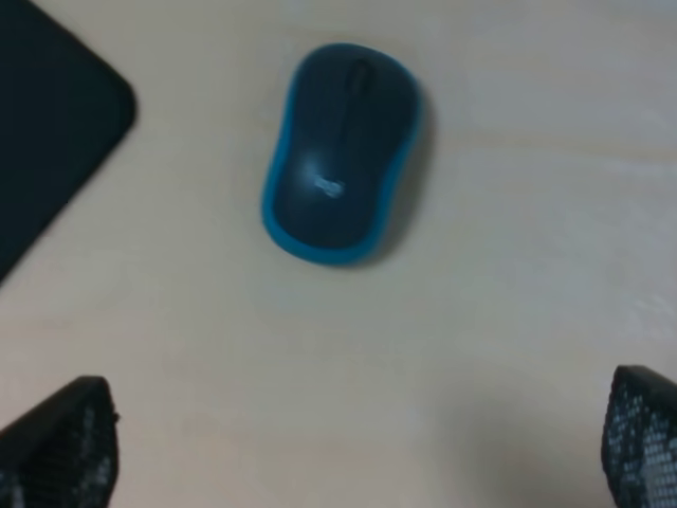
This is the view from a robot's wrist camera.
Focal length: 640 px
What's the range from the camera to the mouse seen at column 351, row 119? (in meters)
about 0.267 m
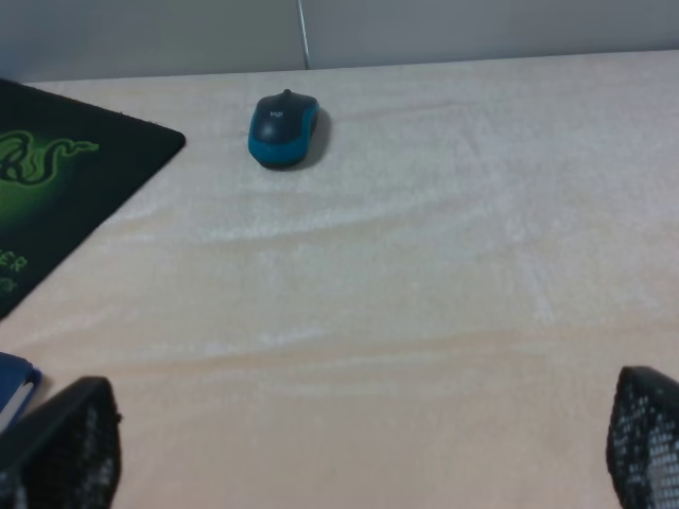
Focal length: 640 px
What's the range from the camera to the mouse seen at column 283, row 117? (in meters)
about 0.551 m
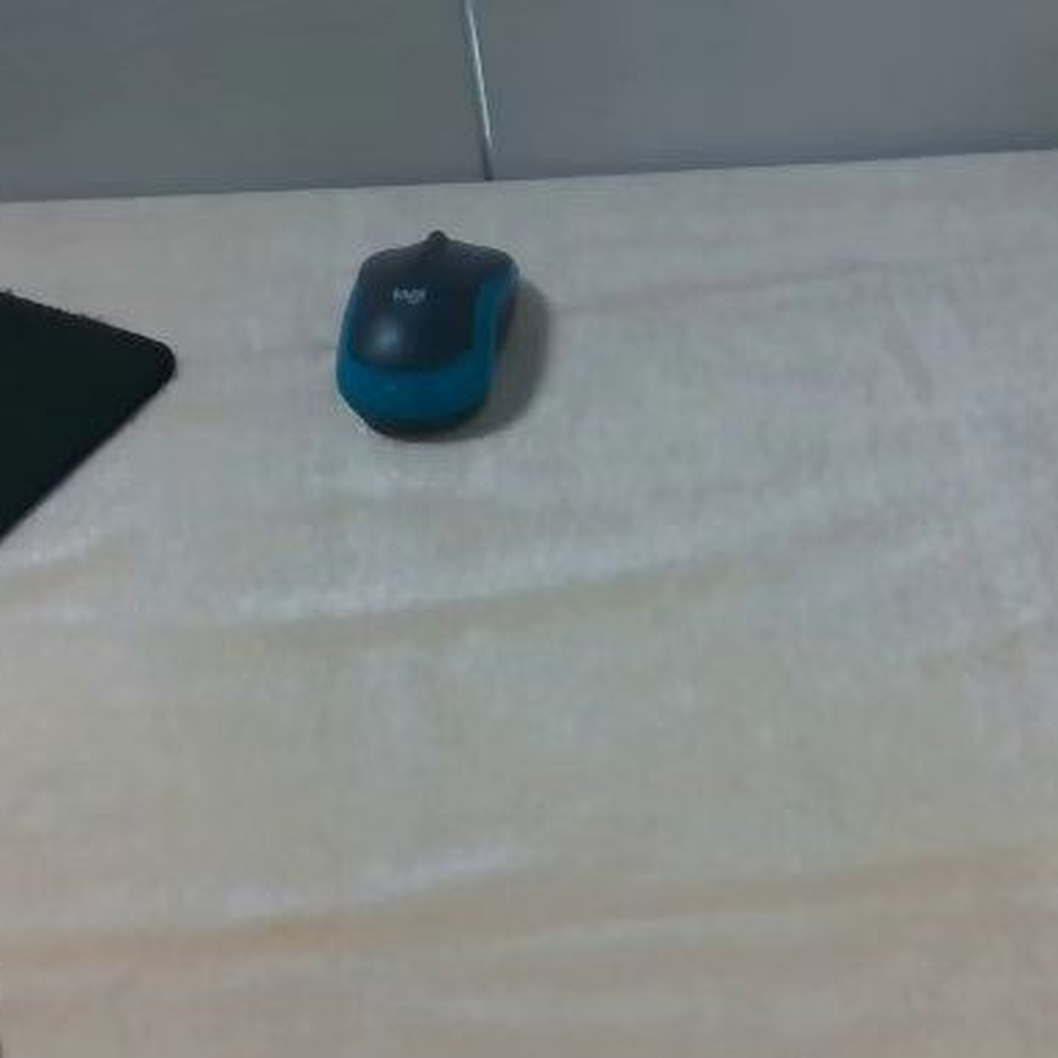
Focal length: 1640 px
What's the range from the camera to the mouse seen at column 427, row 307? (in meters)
about 0.550 m
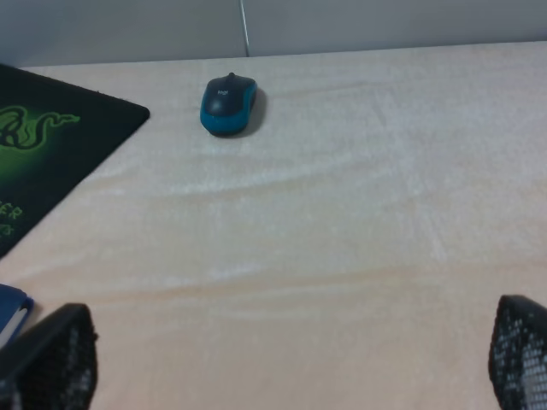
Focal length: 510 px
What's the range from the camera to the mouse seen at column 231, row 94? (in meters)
about 0.553 m
